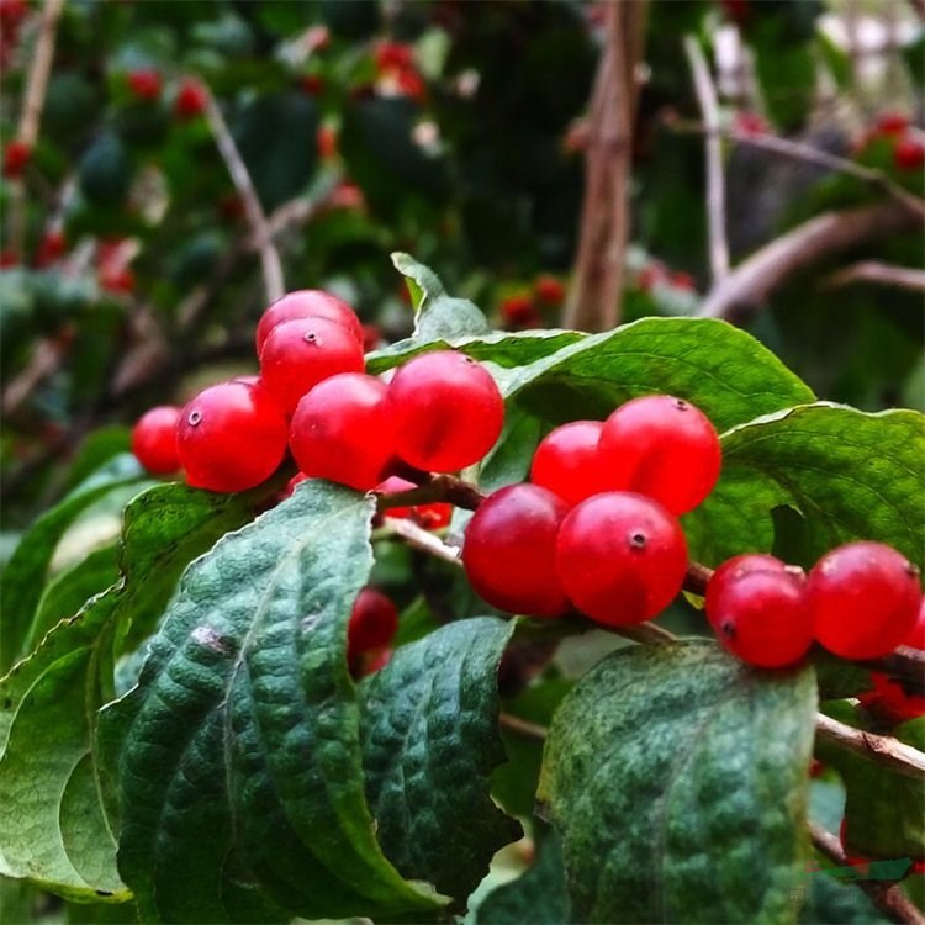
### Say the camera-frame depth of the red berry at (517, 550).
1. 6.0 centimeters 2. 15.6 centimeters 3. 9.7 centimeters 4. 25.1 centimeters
3.

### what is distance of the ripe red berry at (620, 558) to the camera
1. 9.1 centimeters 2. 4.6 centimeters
1.

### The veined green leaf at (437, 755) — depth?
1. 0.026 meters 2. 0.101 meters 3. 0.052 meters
2.

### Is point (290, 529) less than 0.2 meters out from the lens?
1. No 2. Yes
2.

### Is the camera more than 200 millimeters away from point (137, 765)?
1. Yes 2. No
2.

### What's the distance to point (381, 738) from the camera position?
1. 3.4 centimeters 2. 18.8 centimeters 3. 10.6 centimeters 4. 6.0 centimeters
3.

